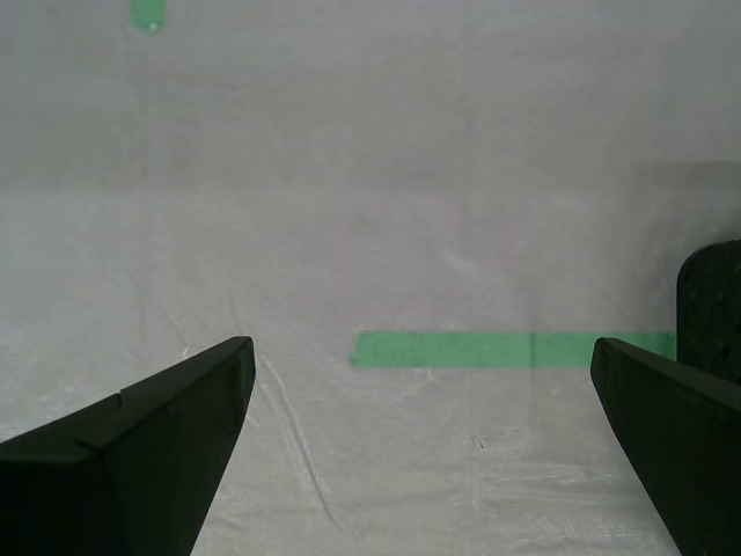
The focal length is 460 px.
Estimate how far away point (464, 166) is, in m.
0.242
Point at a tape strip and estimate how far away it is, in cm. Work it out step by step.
Location: (461, 350)
Opposite edges: (354, 349), (675, 349)
Size in pixels = 675 - 354 = 321 px
True size ≈ 17.4 cm
Depth = focal length * true size / size in pixels = 460 * 17.4 / 321 = 24.9 cm
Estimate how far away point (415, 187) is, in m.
0.242
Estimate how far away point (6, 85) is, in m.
0.244
